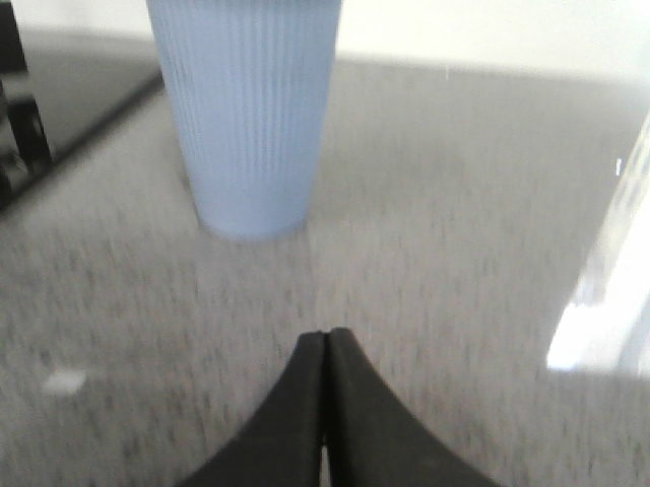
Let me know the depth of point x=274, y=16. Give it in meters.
0.177 m.

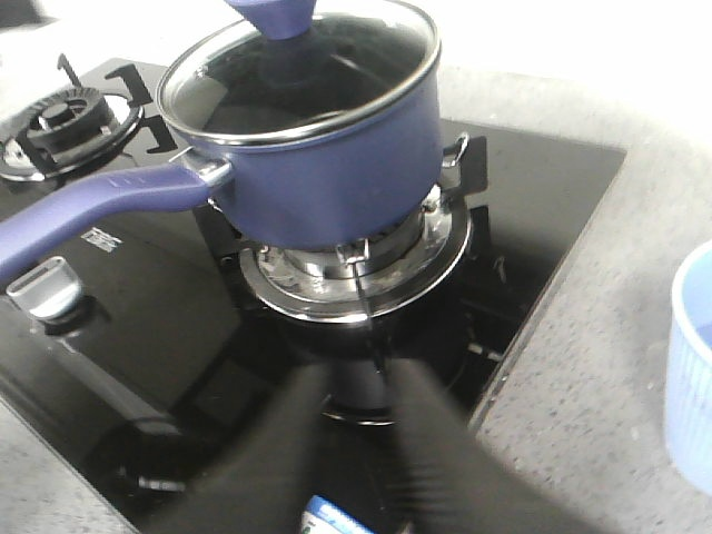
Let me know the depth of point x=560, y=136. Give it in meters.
0.471 m.

